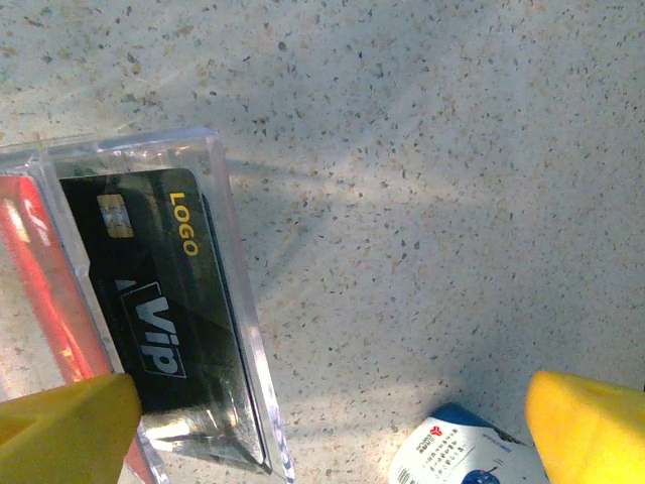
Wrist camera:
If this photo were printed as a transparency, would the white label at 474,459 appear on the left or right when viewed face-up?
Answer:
right
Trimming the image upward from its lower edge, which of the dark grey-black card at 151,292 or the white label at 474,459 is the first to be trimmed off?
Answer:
the white label
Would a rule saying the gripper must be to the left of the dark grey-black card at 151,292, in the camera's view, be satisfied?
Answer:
no
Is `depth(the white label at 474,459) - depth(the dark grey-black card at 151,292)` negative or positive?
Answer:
positive
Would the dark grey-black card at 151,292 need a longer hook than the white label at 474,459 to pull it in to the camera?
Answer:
no
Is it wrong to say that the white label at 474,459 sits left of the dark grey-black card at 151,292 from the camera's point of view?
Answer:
yes
